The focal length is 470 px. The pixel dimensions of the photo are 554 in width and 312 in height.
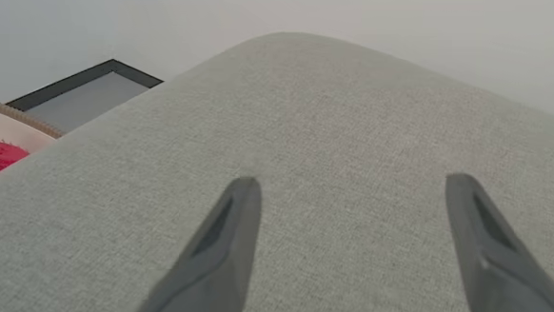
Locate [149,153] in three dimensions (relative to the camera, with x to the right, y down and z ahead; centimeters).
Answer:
(-7.9, -0.2, 31.6)

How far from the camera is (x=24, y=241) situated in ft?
0.86

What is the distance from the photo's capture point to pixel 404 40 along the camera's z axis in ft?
2.23

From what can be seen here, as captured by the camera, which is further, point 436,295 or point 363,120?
point 363,120

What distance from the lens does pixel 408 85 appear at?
0.38 meters

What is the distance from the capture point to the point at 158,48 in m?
0.96

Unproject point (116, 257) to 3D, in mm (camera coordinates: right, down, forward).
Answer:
(-78, 50, 255)

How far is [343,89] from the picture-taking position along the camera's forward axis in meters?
0.37

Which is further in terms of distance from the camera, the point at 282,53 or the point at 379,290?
the point at 282,53

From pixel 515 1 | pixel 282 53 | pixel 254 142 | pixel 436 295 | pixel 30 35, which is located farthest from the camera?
pixel 30 35

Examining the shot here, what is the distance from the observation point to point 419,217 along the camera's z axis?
27.3 centimetres

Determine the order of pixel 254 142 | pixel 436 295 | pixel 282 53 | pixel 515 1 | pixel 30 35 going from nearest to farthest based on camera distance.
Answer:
pixel 436 295
pixel 254 142
pixel 282 53
pixel 515 1
pixel 30 35

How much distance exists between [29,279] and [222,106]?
16.5 cm

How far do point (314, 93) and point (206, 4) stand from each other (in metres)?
0.53

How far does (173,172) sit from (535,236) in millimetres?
220

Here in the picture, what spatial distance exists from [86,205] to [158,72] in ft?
2.49

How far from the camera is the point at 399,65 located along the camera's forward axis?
0.41 metres

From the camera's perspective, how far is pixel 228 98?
0.37 metres

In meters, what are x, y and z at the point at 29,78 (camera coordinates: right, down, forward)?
(-0.450, -0.146, 0.934)

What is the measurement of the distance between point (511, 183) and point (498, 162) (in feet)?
0.07

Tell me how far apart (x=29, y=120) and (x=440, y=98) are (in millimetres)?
545

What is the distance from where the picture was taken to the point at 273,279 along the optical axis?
0.810 feet

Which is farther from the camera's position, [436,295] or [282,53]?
[282,53]
